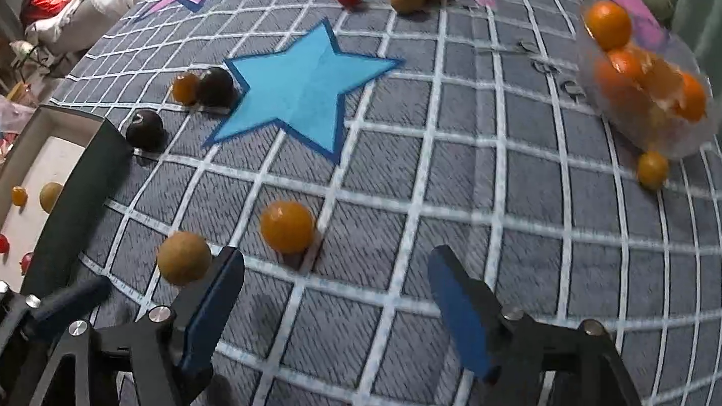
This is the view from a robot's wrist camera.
Q: From the camera's view, which of left or right makes the statement 'the dark purple round fruit at <145, 133> lies to the ___ of the small orange fruit at <287, 224>' untrue?
A: Right
Q: If this photo were mirrored left-to-right, would the dark purple round fruit at <145, 133> then appear to the left of the small orange fruit at <287, 224>?
A: No
Q: Which of the dark purple round fruit at <145, 133> or the small orange fruit at <287, 224> has the larger y coordinate if y increases downward in the image?
A: The small orange fruit
Q: In image coordinates where y increases downward, which object has the bigger y value: the dark purple round fruit at <145, 133> or the small orange fruit at <287, 224>?
A: The small orange fruit
